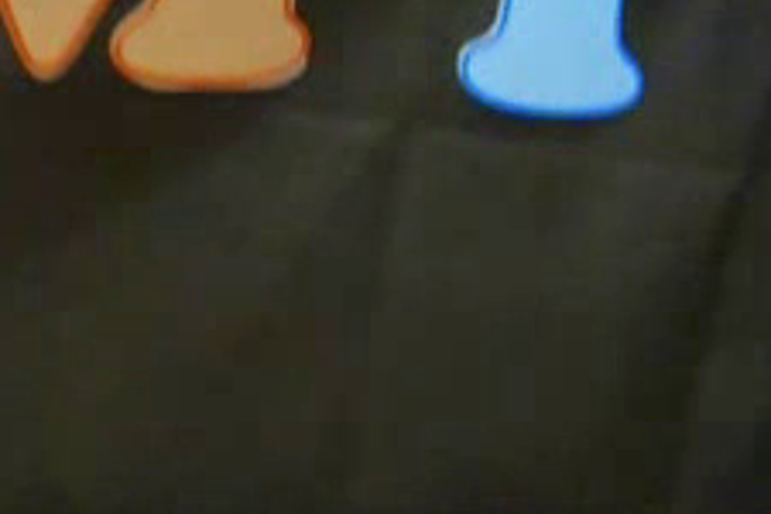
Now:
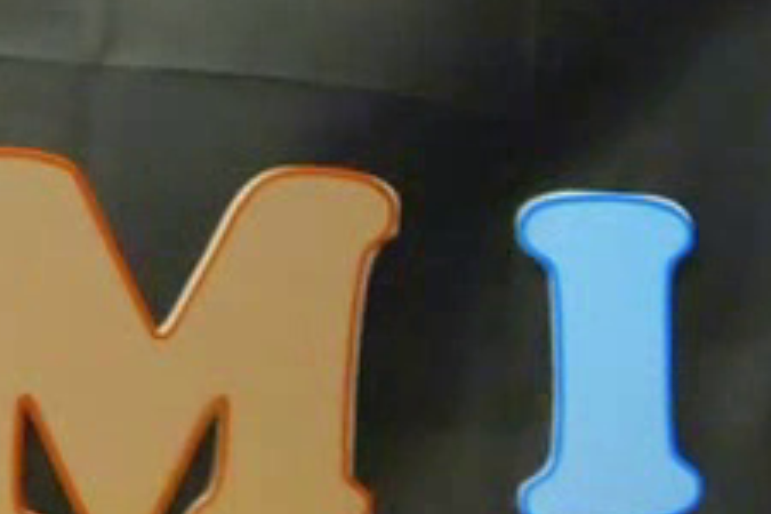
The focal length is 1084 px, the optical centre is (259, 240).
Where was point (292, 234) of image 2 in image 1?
out of view
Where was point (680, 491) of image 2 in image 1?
[620, 85]
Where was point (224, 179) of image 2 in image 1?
out of view
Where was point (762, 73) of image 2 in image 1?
out of view
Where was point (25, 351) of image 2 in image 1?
out of view
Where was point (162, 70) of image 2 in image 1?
out of view
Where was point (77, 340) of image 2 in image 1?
out of view
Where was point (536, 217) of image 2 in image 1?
out of view
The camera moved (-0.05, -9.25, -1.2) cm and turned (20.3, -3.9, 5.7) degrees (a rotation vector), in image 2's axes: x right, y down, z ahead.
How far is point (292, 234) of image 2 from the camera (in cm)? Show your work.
Same point in image 1: out of view, so can't triangulate
Estimated depth ≈ 67.0 cm
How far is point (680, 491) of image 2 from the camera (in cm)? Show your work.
Same point in image 1: (620, 85)
Lens distortion: too large to triangulate
Estimated depth ≈ 72.1 cm
